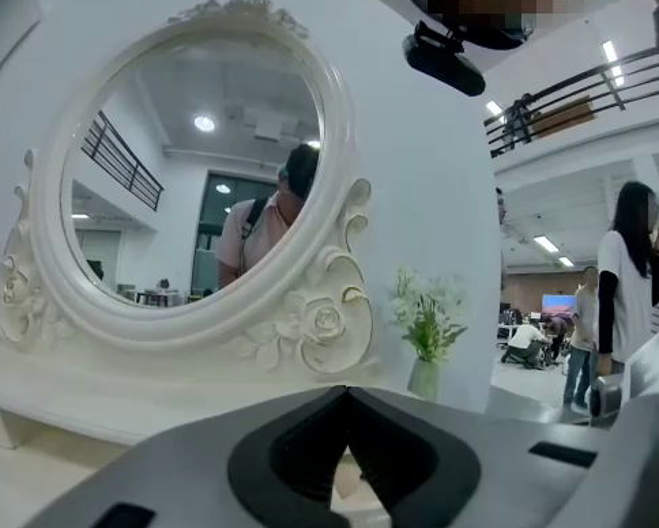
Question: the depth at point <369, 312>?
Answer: 306mm

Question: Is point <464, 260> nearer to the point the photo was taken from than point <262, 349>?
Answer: no

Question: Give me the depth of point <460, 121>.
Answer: 575mm

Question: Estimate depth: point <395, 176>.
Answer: 420mm

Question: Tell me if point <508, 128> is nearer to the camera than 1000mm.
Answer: no

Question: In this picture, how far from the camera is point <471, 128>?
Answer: 604mm

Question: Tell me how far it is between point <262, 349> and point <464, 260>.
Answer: 529mm

